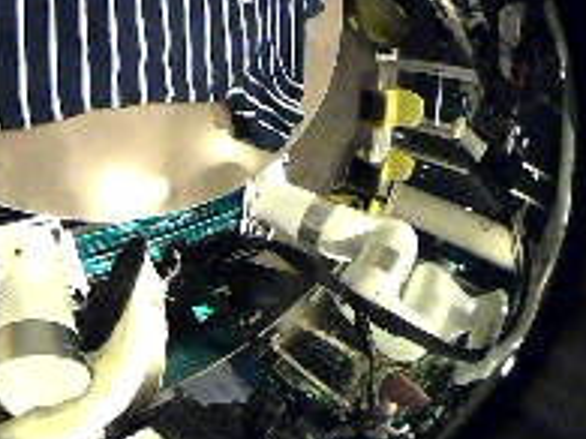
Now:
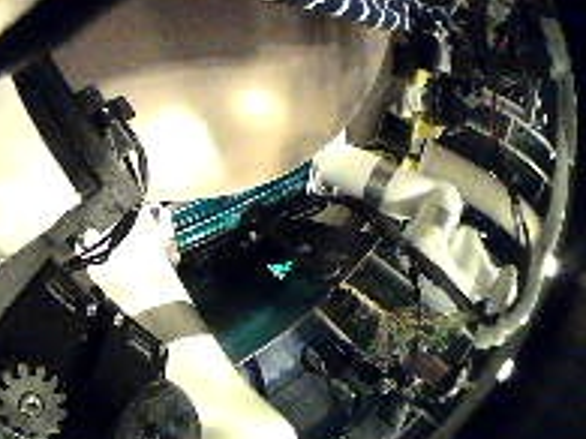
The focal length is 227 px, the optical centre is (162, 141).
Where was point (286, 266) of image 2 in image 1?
[210, 308]
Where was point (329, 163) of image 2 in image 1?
[264, 201]
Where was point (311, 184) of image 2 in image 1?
[245, 224]
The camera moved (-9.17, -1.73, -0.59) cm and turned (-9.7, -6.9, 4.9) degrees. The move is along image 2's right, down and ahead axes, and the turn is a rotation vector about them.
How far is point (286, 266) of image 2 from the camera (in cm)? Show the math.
Match in image 1: (210, 308)
Lens distortion: too large to triangulate
Estimated depth ≈ 36.1 cm
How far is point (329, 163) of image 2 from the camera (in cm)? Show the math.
Match in image 1: (264, 201)
Lens distortion: too large to triangulate
Estimated depth ≈ 40.5 cm
